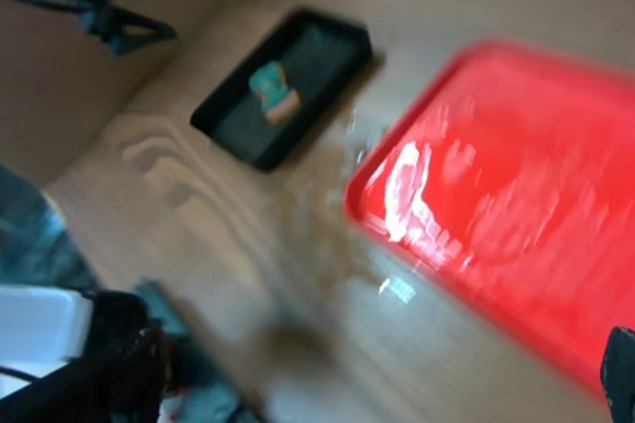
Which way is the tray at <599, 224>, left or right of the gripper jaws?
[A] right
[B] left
[A]
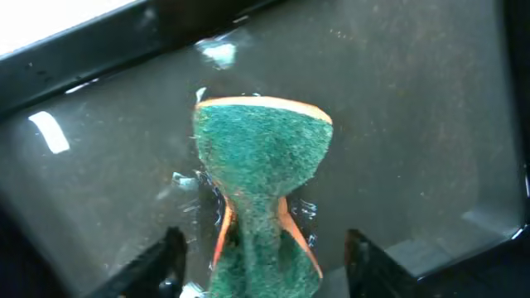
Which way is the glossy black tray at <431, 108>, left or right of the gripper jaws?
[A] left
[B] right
[B]
